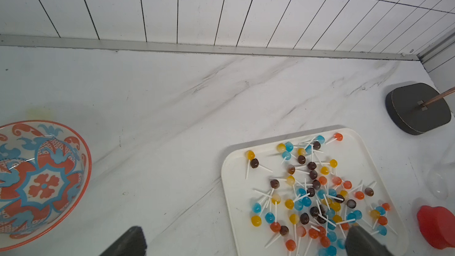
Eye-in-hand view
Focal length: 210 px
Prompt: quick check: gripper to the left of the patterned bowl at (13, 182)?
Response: no

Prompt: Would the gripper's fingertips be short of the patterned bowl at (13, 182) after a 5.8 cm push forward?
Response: yes

